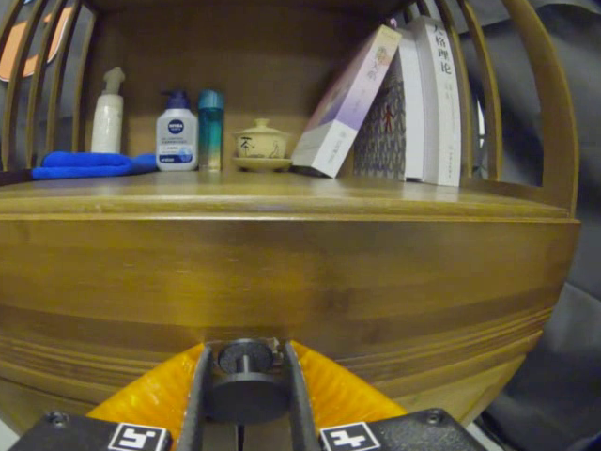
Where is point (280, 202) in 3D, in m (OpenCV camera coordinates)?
(-0.009, -0.011, 0.131)

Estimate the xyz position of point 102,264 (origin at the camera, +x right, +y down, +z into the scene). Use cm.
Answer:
(-8.7, 2.0, 11.3)

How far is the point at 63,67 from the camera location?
27.4cm

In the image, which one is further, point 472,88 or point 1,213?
point 472,88

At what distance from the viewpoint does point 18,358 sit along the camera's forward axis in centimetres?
11.1

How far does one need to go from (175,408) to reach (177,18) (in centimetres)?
58.7

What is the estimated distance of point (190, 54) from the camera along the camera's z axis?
1.294ft

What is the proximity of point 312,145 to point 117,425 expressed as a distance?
1.123 feet

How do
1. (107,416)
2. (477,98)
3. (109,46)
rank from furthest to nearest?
1. (109,46)
2. (477,98)
3. (107,416)

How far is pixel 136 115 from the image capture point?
402mm

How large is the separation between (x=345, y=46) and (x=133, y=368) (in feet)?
1.894

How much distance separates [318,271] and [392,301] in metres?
0.048

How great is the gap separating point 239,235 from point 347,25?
53.7 cm

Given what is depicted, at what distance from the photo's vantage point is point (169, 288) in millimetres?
123

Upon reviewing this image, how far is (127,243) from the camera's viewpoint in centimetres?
11.4

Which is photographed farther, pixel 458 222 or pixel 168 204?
pixel 458 222

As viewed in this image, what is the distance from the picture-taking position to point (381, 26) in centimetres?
28.3

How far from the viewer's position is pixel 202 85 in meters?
0.414

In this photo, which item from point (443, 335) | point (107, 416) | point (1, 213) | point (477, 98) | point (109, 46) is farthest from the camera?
point (109, 46)

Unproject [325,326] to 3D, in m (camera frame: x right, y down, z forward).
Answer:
(0.014, 0.058, 0.144)

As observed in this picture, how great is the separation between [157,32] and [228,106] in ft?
0.708

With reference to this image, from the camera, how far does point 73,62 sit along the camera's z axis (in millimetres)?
311
